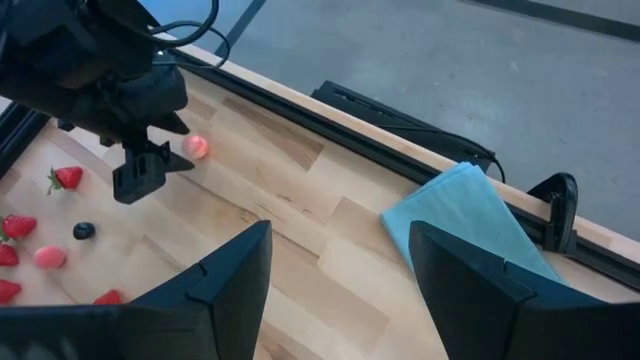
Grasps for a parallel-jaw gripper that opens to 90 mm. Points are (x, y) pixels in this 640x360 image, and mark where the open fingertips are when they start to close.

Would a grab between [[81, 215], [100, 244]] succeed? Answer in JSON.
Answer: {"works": true}

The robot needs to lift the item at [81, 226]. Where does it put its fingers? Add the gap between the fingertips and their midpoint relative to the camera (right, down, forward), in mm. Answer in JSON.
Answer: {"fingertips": [[85, 247], [95, 218]], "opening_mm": 41, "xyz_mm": [-317, 76, 451]}

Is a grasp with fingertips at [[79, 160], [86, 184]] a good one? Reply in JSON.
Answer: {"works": false, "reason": "slips"}

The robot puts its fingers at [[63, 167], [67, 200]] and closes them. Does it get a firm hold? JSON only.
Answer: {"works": true}

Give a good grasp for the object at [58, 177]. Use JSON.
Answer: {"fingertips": [[61, 165], [80, 195]]}

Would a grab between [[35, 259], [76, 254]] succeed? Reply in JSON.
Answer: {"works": true}

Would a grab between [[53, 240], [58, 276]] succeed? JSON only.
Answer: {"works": true}

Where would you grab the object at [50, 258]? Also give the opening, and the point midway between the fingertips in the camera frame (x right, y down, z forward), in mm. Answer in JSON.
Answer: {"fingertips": [[49, 276], [61, 239]], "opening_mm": 50, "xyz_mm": [-365, 110, 448]}

